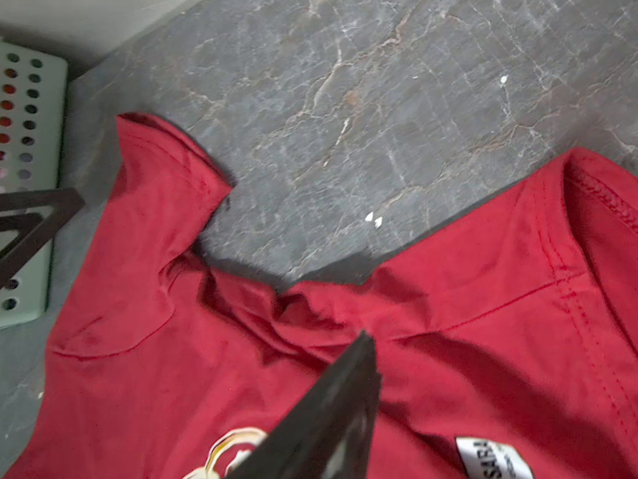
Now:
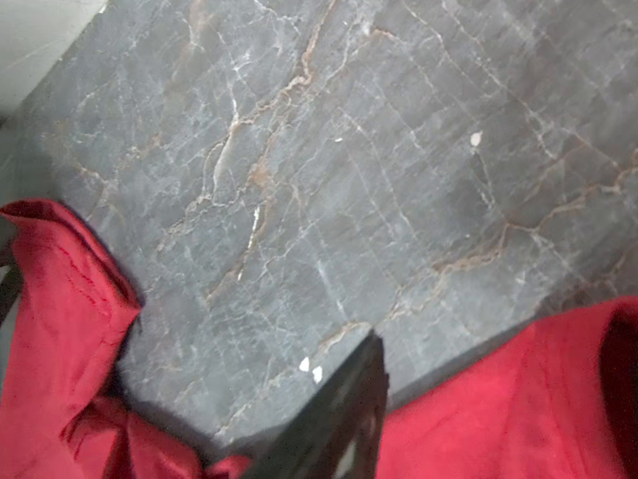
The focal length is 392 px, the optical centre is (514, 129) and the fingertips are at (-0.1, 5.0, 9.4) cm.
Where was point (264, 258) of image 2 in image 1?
[348, 150]
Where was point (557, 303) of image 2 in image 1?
[540, 166]
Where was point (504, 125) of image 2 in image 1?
[521, 72]
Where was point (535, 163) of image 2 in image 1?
[536, 92]
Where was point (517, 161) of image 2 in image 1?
[525, 91]
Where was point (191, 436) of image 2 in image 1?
[264, 277]
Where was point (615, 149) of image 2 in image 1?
[578, 86]
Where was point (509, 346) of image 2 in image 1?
[510, 191]
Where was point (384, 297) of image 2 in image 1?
[434, 170]
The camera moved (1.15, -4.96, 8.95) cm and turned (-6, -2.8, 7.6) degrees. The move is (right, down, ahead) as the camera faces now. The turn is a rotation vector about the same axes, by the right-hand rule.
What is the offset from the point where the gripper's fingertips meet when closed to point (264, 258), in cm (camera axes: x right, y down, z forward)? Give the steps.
Match in image 1: (348, 150)
Lens distortion: small
Corrected for the turn = (348, 150) rotated by (6, 2.8, -7.6) degrees = (372, 129)
Shift in y = 129 - 258 = -129 px
Pixels from centre = 129 - 129 = 0 px
Depth = (focal length * move down - pixels from centre * move ahead) / shift = (392 * (-4.96) - 0 * 8.95) / (-129) = (-1944.32 - 0) / (-129) = -1944.32 / (-129) = 15.1 cm
Right of the camera: about -9.6 cm
Down from the camera: about 4.6 cm
From the fingertips = (right, down, depth) - fingertips = (-9.6, 4.6, 15.1) - (-0.1, 5.0, 9.4) = (-9.5, -0.4, 5.7) cm
If I closed now, would that point be between the fingertips? no
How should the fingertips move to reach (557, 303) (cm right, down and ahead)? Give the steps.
Match in image 1: (540, 166)
Lens distortion: small
Corrected for the turn = (540, 166) rotated by (6, 2.8, -7.6) degrees = (561, 120)
Shift in y = 120 - 303 = -183 px
Pixels from centre = 120 - 129 = -9 px
Depth = (focal length * move down - pixels from centre * move ahead) / shift = (392 * (-4.96) - (-9) * 8.95) / (-183) = (-1944.32 - (-80.55)) / (-183) = -1863.77 / (-183) = 10.2 cm
Right of the camera: about 1.1 cm
Down from the camera: about 4.3 cm
From the fingertips = (right, down, depth) - fingertips = (1.1, 4.3, 10.2) - (-0.1, 5.0, 9.4) = (1.2, -0.7, 0.8) cm
If I closed now, would that point be between the fingertips? maybe
